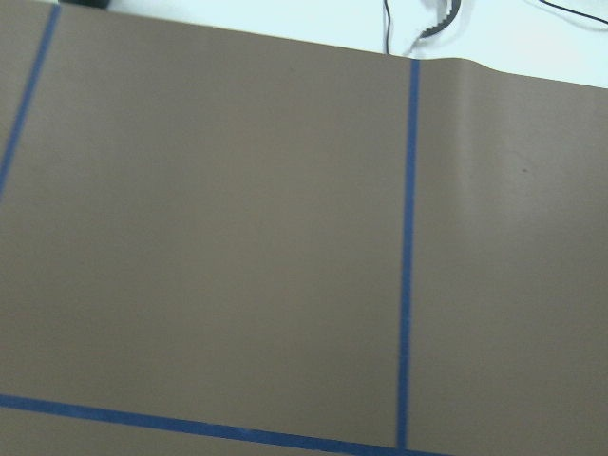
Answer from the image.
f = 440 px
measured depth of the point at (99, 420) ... 381mm
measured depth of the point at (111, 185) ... 456mm
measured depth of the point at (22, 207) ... 443mm
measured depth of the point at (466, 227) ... 461mm
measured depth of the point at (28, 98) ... 477mm
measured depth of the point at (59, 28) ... 498mm
